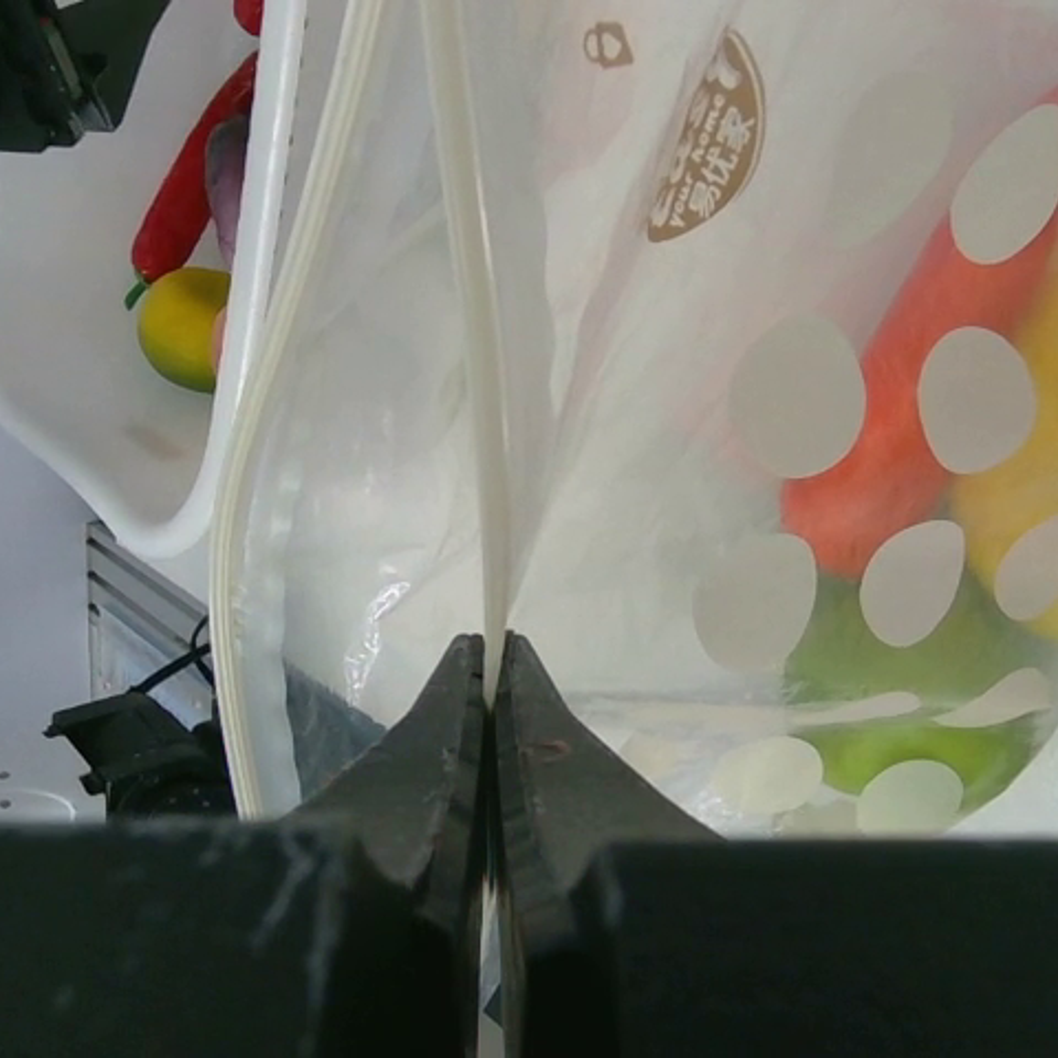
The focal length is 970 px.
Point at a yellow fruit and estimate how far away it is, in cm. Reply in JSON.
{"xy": [190, 292], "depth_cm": 52.8}
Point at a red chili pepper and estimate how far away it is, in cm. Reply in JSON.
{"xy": [177, 219], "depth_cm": 53.7}
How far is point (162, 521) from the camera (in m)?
0.44
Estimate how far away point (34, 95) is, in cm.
36.3
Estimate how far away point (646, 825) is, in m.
0.08
